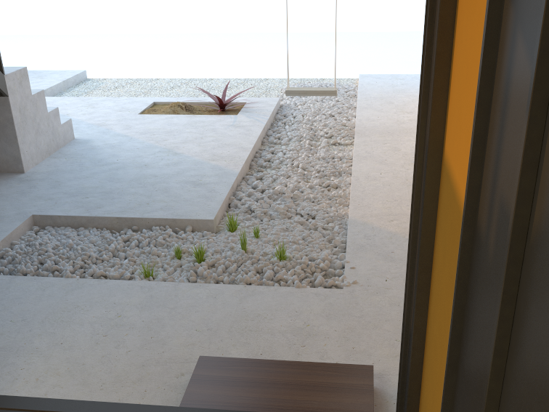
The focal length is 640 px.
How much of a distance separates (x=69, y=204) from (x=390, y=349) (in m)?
2.51

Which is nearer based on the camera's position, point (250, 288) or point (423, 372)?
point (423, 372)

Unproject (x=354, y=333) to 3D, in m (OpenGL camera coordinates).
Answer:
(0.36, -0.58, -2.87)

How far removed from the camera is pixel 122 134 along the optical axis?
5.88 m

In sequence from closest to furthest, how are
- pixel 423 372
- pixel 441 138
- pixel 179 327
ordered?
pixel 441 138, pixel 423 372, pixel 179 327

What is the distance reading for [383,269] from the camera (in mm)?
3441

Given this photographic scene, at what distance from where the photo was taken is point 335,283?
3325 millimetres

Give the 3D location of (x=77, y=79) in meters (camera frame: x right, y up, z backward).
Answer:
(-2.62, 1.67, -8.68)

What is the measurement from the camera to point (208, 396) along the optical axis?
234 cm

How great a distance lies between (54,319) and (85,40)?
51.2 feet

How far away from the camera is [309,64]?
13.2 meters

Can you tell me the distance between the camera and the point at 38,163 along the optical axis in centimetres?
513

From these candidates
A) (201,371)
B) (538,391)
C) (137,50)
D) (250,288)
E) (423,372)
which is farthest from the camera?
(137,50)

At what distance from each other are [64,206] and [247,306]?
1.76 metres

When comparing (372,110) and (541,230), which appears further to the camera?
(372,110)

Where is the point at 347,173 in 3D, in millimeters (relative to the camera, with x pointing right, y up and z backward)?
(564, 250, -4982)

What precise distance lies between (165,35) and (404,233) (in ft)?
50.1

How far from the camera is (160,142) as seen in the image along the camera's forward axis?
18.4 feet

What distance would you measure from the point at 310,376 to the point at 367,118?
4307mm

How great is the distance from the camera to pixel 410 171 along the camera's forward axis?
4.92 meters

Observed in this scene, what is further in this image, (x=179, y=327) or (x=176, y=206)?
(x=176, y=206)

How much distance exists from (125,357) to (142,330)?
221 millimetres

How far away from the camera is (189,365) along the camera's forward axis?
2.68 metres
